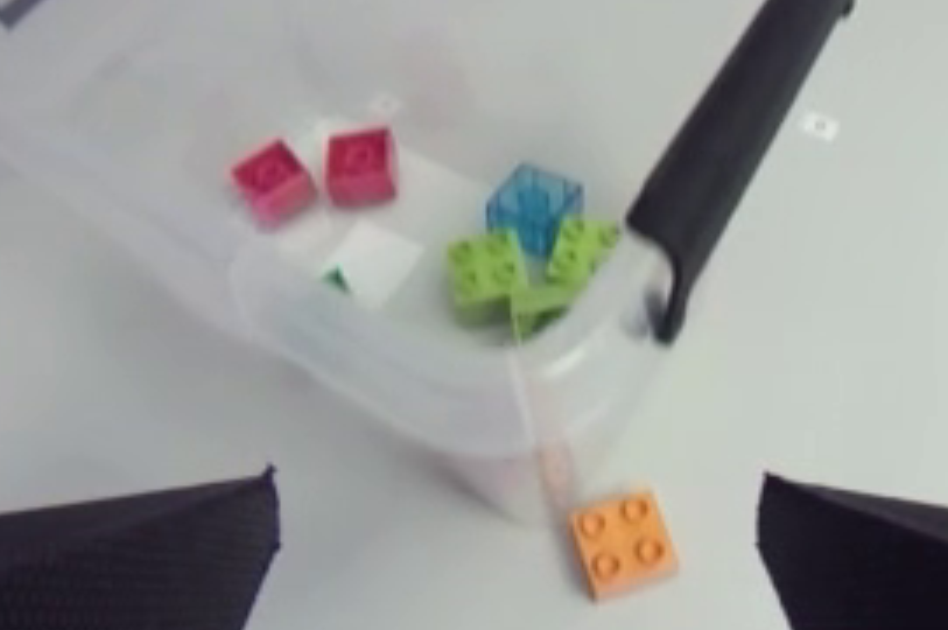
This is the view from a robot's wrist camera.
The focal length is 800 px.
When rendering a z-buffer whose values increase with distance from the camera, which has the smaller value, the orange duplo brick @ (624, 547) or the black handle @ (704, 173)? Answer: the black handle
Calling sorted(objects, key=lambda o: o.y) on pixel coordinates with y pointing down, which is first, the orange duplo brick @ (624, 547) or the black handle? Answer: the black handle
